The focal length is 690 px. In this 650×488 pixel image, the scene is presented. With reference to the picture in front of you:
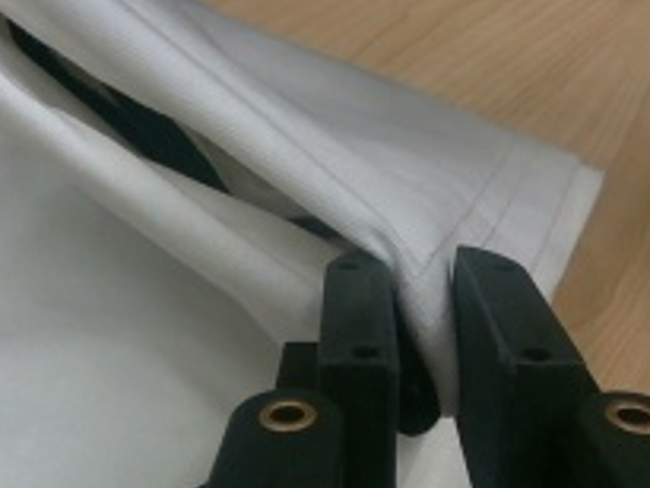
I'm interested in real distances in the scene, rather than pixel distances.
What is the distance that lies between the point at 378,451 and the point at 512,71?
9.80 inches

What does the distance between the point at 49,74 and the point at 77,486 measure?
0.305 feet

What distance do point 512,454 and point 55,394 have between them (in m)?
0.138

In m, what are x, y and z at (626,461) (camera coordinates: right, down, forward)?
(0.027, 0.020, 0.061)

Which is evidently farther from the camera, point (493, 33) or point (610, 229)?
point (493, 33)

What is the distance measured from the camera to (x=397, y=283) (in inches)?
4.06

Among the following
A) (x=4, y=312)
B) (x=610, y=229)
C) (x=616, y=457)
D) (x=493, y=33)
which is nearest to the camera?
(x=616, y=457)

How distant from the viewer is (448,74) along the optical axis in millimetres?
288

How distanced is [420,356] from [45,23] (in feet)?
0.315

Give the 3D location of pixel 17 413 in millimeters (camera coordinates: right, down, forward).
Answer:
(-77, 42, 174)

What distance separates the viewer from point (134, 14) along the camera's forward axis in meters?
0.134

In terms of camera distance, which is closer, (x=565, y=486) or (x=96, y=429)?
(x=565, y=486)

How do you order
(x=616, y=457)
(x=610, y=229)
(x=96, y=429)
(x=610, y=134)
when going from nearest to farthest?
(x=616, y=457) < (x=96, y=429) < (x=610, y=229) < (x=610, y=134)

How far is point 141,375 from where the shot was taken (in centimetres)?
18.5

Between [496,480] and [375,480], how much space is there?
0.013m

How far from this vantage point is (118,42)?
0.425ft

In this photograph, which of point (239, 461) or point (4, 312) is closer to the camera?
point (239, 461)

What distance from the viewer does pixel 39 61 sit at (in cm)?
13.9

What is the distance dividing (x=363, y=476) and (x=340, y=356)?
0.044 ft

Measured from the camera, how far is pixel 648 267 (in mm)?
210

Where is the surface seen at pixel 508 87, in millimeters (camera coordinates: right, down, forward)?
(76, -65, 282)

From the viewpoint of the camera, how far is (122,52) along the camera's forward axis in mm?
129

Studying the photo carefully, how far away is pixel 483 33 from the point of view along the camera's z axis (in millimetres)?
316
